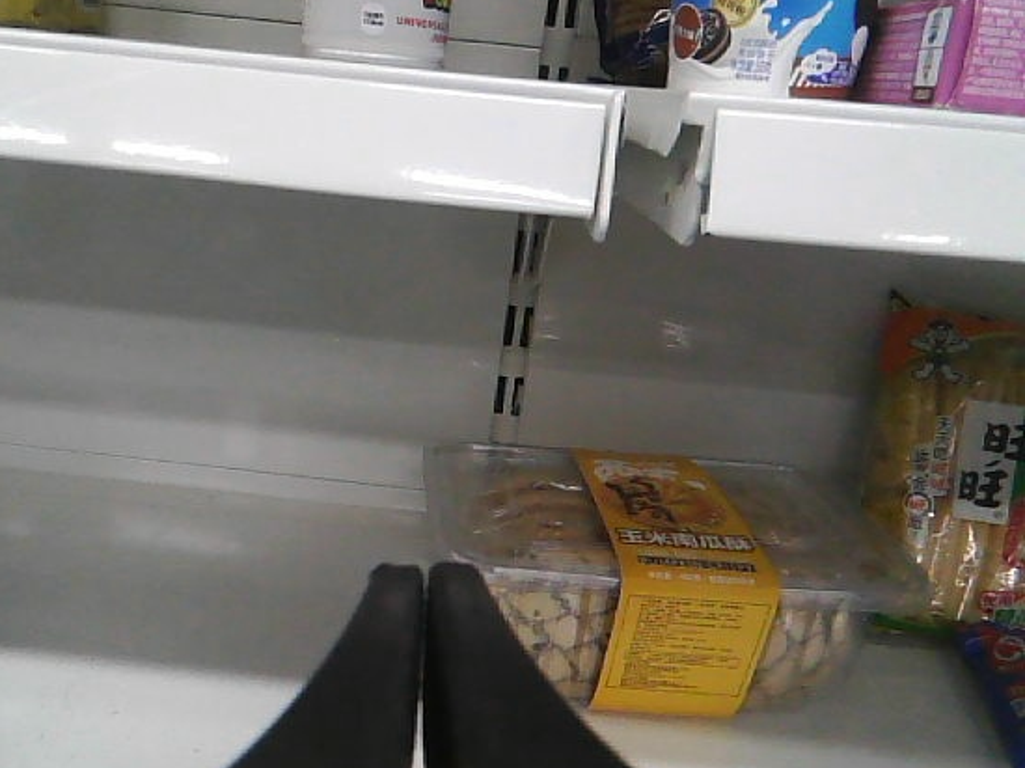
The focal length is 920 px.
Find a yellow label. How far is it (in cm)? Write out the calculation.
Location: (699, 597)
Endpoints: (622, 584), (778, 574)
Size in pixels = √((778 − 622)² + (584 − 574)²) = 156 px
Physical size ≈ 7.4 cm
Depth = focal length × physical size / size in pixels = 920 × 7.4 / 156 = 43.6 cm
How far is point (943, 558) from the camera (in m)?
0.541
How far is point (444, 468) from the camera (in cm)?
52.9
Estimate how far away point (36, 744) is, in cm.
41.7
